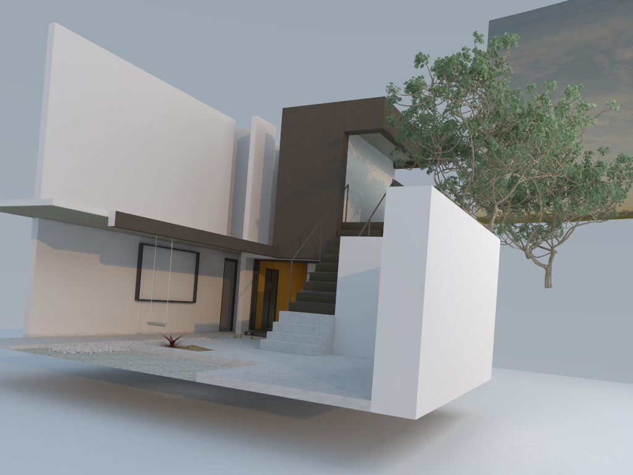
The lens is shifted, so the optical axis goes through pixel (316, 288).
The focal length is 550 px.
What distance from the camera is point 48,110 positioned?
32.9ft

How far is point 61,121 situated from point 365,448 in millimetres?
8259

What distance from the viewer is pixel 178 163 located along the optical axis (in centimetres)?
1310

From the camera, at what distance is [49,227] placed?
10174 mm

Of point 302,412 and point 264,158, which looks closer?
point 302,412

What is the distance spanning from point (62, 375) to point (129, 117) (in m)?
5.55

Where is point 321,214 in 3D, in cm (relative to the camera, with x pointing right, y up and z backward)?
(11, 179, -1306)

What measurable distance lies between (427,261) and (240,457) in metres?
2.89

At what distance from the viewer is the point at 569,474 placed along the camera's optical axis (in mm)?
6179

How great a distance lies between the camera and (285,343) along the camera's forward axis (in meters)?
9.98

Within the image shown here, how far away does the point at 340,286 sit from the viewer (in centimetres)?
1036

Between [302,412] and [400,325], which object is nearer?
[400,325]

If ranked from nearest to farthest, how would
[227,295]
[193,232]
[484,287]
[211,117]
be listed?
[484,287] → [193,232] → [211,117] → [227,295]

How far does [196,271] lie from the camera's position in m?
13.8

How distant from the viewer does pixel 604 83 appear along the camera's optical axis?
813 inches

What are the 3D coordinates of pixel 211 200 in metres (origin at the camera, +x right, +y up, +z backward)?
(-2.74, 2.31, -14.28)

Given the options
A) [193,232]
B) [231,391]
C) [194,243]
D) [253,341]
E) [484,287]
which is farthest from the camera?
[194,243]

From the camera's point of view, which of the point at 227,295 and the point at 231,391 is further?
the point at 227,295

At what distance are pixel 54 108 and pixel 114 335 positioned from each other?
15.0 ft

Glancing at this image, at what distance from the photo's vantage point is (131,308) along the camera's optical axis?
12.1 metres

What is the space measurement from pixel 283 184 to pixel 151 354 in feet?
20.1

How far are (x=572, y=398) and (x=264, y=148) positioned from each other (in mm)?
9839

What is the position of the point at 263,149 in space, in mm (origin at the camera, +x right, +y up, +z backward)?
(-1449, 3785, -14791)
